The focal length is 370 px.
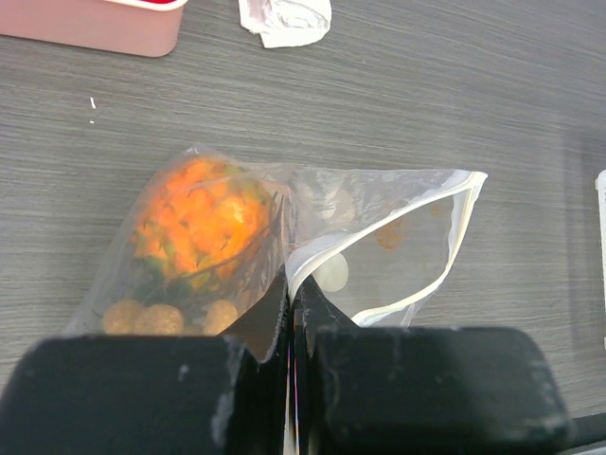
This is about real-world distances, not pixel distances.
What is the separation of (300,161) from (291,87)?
0.082 m

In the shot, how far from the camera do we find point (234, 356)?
0.123 feet

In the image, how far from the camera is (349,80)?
427 millimetres

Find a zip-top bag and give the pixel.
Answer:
[398, 203]

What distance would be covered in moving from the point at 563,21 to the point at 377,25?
0.371 meters

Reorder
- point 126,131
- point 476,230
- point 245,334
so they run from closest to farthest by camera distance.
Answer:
point 245,334, point 126,131, point 476,230

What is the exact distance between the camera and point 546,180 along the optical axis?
0.525m

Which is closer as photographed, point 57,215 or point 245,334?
point 245,334

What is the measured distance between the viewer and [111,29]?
0.299 meters

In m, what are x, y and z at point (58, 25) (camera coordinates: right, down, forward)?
(-0.195, -0.162, 0.291)

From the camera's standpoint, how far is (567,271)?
515 millimetres

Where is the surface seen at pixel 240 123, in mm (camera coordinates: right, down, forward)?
(-64, -106, 372)

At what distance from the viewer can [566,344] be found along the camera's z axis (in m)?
0.495

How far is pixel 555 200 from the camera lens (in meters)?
0.526

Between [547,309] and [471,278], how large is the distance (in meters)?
0.136

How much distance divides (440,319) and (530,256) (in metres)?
0.174

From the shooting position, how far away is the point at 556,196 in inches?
20.80

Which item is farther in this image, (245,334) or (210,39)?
(210,39)
